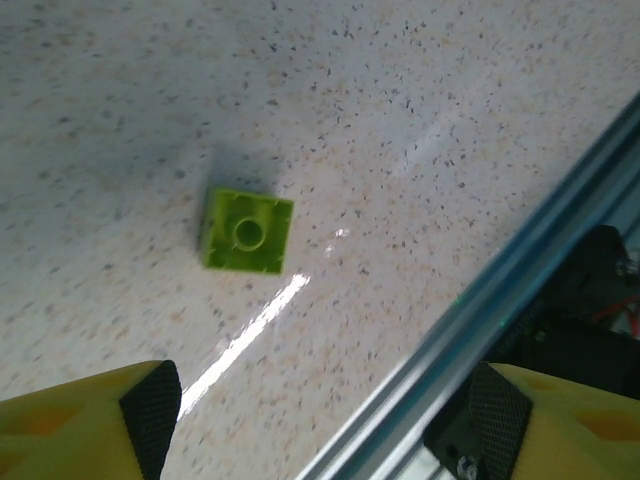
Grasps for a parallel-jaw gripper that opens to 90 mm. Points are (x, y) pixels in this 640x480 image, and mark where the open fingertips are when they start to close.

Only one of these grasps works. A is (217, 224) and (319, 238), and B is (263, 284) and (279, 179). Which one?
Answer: B

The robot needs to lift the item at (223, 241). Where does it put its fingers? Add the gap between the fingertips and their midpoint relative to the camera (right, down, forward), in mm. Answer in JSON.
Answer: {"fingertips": [[173, 218], [299, 236]], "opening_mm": 55, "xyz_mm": [-34, -5, 167]}

